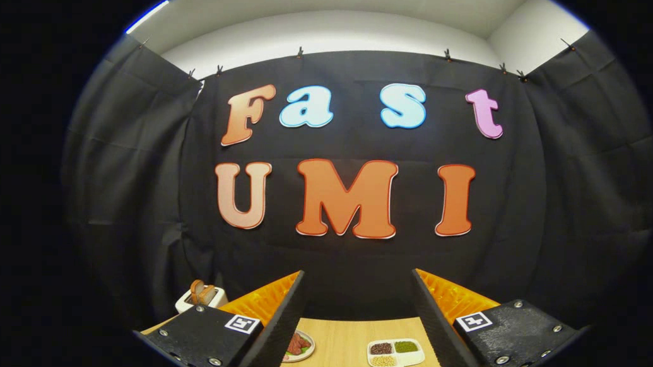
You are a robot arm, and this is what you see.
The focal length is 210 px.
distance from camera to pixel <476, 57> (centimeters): 65.2
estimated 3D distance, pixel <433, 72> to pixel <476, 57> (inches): 15.2
